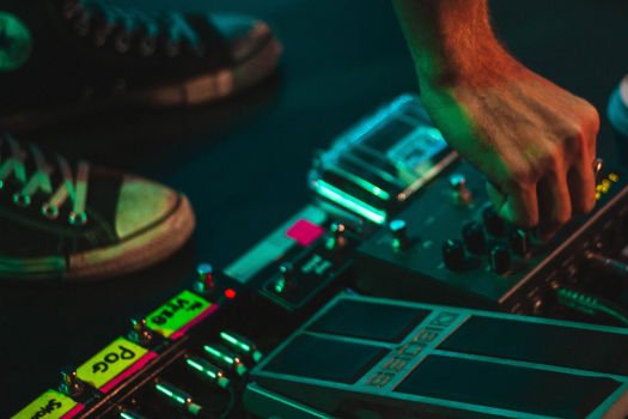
nearer item, the surface at column 501, row 157 vs the green label tape at column 110, row 362 ... The surface at column 501, row 157
closest between the delay pedal at column 487, row 246 and the surface at column 379, row 172 ... The delay pedal at column 487, row 246
closer to camera (the surface at column 299, row 25 vs the surface at column 339, row 325) ... The surface at column 339, row 325
the green label tape at column 110, row 362 → the delay pedal at column 487, row 246 length ... 264 millimetres
the surface at column 339, row 325 to the surface at column 379, row 172 straight line ... 236 millimetres
